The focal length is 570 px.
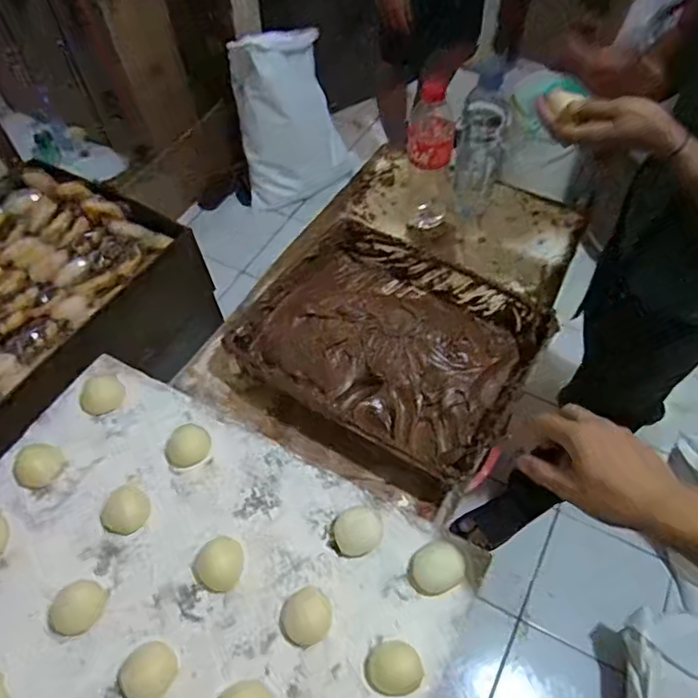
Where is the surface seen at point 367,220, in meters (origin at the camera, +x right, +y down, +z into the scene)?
(0.031, -0.214, 0.967)

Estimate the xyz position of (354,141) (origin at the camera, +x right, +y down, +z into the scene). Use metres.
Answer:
(0.026, -0.917, 2.590)

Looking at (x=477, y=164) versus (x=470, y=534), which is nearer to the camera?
(x=470, y=534)

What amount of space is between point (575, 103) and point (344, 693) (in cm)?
66.4

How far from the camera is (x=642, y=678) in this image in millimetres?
474

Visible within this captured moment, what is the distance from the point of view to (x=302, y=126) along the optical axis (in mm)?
2146

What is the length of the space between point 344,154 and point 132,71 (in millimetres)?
821

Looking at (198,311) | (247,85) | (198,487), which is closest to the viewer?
(198,487)

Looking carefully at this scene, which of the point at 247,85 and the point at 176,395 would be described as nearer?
the point at 176,395

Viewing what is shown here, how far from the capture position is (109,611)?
2.030 feet

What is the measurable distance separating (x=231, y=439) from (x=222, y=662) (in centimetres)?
25.6

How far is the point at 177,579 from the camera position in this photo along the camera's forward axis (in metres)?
0.633

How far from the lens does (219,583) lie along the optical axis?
2.061 feet

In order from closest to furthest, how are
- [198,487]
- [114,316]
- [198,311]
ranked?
[198,487] → [114,316] → [198,311]

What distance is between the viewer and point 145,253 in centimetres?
131.8

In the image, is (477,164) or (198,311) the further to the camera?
(198,311)

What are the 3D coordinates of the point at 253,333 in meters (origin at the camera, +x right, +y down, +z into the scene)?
(-0.128, -0.020, 0.780)

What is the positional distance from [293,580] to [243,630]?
0.071 metres

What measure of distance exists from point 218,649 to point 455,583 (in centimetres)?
26.0

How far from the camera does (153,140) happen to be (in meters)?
2.296

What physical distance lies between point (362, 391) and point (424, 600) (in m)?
0.275

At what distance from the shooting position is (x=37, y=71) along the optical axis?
91.81 inches

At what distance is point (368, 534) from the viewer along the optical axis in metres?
0.645
